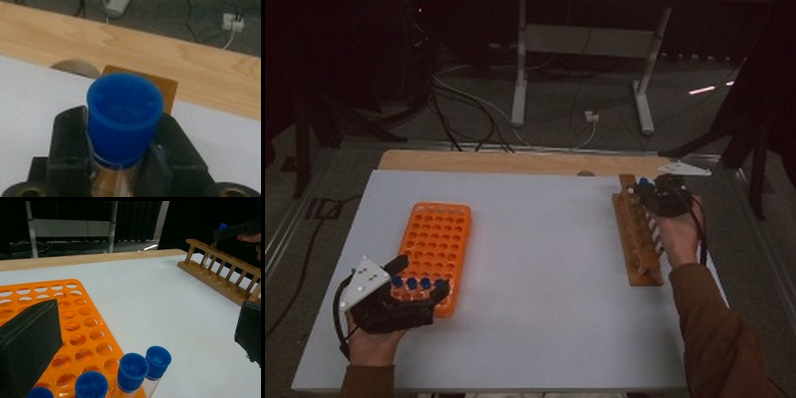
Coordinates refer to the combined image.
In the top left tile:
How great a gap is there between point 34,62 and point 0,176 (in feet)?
0.434

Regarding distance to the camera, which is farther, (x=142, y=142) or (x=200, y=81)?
(x=200, y=81)

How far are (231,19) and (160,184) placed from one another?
1.484 m

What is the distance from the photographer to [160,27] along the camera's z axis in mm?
1407

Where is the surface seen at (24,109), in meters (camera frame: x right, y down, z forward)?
(-0.079, 0.008, 0.261)

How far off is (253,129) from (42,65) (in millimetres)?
181

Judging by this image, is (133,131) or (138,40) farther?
(138,40)

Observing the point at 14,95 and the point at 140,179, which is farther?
the point at 14,95

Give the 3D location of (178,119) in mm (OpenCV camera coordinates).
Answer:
(34, 16, 271)

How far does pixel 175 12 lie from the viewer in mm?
1479

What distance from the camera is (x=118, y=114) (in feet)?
0.273

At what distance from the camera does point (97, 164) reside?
8.6 cm

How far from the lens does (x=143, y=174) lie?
0.295ft

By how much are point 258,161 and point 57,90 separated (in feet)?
0.494

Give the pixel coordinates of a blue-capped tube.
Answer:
[123, 124]

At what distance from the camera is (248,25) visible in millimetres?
1466

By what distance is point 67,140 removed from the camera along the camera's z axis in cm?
8.3

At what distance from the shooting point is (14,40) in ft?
1.120
